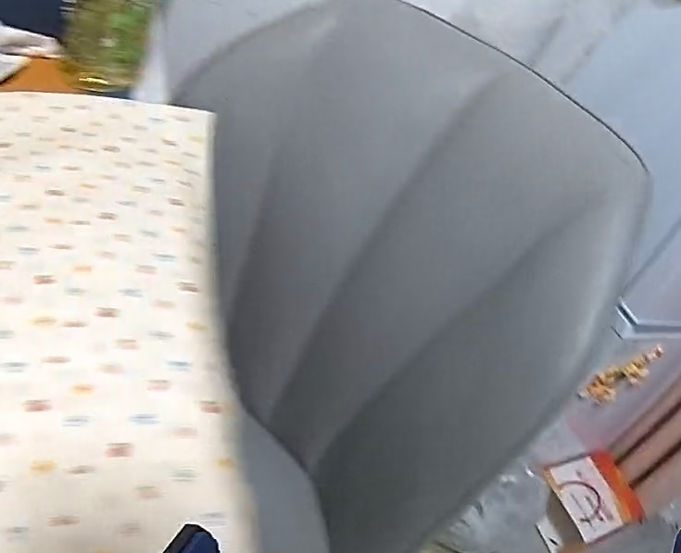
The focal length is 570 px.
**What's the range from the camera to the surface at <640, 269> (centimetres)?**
85.3

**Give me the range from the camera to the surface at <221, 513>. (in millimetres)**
234

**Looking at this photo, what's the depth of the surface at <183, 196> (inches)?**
16.2

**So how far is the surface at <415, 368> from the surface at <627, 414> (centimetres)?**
94.4

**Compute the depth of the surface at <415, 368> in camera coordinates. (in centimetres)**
50.1

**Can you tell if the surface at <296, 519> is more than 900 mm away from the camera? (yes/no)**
No.

